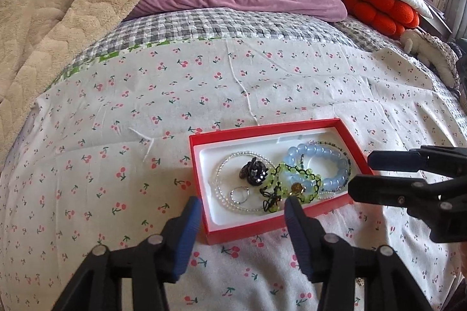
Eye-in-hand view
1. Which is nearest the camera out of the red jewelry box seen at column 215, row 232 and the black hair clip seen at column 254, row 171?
The red jewelry box.
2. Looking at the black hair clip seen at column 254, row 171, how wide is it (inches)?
About 0.9 inches.
